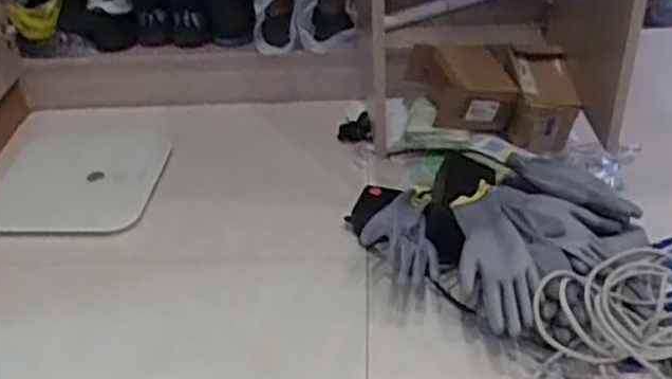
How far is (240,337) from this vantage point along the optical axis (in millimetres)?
1032

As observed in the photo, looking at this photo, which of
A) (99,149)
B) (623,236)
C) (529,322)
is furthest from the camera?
(99,149)

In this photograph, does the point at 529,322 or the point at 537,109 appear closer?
the point at 529,322

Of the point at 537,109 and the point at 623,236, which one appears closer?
the point at 623,236

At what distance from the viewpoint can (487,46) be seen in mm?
1412

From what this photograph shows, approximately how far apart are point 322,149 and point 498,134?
1.078ft

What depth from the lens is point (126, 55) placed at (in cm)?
152.6

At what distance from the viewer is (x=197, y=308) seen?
1.07m

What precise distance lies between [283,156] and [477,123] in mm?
361

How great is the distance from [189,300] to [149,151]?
436 mm

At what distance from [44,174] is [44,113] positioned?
171mm

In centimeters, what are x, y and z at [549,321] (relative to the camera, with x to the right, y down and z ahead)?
(27.6, 17.0, 93.6)

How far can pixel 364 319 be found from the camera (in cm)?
104.1

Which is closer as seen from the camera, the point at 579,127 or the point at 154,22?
the point at 579,127

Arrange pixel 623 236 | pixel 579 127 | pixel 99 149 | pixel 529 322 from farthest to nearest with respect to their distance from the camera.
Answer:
pixel 99 149 → pixel 579 127 → pixel 623 236 → pixel 529 322

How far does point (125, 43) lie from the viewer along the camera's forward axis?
4.964 ft

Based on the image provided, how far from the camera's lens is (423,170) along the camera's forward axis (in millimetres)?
1282

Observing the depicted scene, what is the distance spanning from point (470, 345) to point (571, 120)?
1.547ft

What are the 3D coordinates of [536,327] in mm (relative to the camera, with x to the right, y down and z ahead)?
(255, 176, 926)

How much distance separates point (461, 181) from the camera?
1.13 metres

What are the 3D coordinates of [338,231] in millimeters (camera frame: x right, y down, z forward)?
(4, 70, 1211)

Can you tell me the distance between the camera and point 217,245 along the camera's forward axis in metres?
1.19

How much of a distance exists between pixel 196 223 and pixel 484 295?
50.6 centimetres
